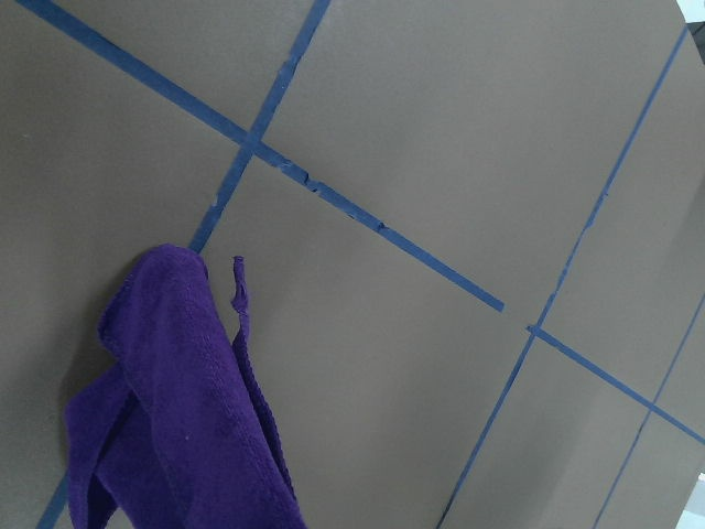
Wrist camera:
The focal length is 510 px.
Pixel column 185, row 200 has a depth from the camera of 13 inches.
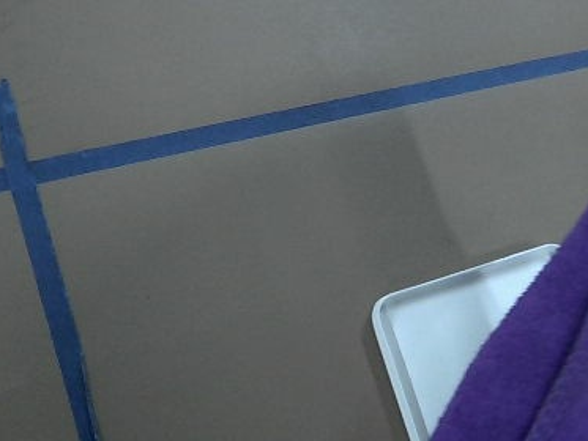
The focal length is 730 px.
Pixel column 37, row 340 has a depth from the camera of 12 inches.
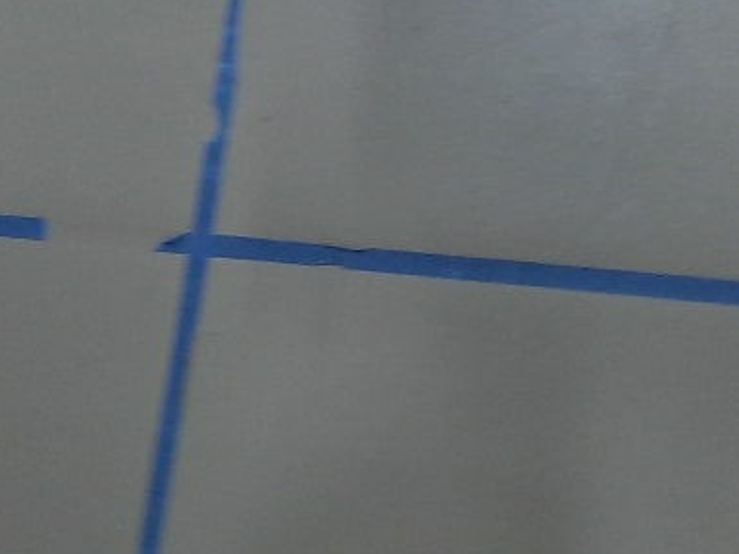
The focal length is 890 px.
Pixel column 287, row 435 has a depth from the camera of 15 inches.
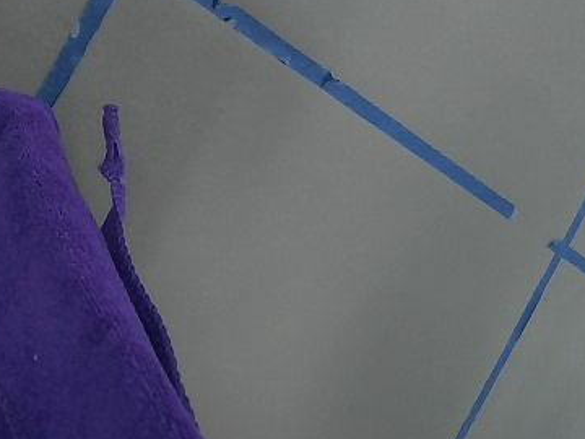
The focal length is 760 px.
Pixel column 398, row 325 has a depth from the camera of 20 inches.
